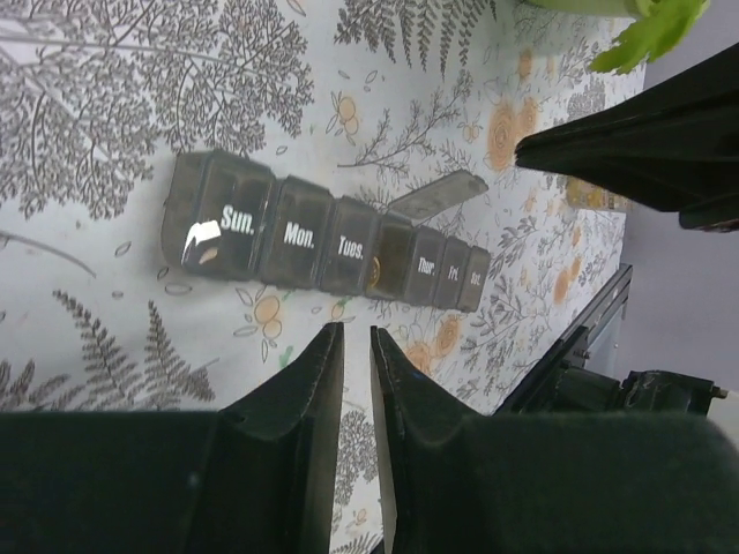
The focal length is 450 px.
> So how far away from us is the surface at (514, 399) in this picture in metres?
0.427 meters or so.
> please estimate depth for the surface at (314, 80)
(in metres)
It's about 0.184 meters away.
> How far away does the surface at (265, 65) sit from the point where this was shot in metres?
The depth is 0.166 meters.
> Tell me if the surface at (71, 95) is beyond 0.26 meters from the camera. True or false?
false
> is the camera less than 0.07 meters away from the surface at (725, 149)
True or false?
false
